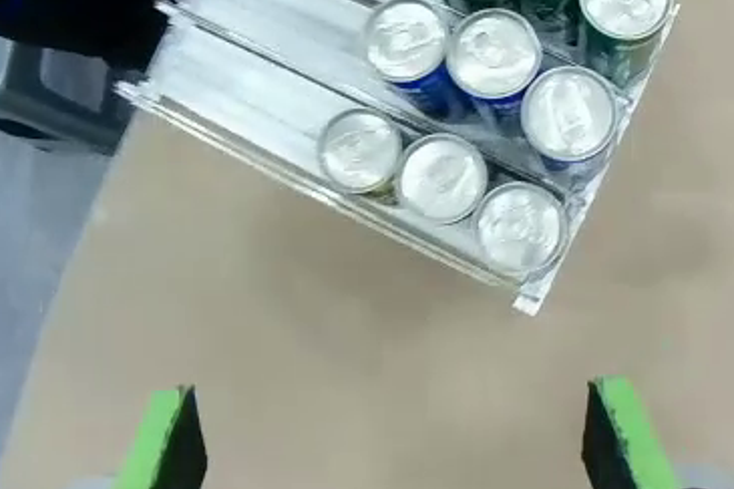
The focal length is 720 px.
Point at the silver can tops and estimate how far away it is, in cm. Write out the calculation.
Pixel: (493, 55)
Edges: (447, 55), (541, 55)
Size in the image = 541 - 447 = 94 px
Actual size: about 5.2 cm
Distance from the camera = focal length * actual size / size in the image = 720 * 5.2 / 94 = 39.8 cm
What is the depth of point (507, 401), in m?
0.511
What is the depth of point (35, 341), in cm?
163.4
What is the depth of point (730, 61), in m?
0.496
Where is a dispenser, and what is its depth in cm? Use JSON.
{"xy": [264, 15], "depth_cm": 58.2}
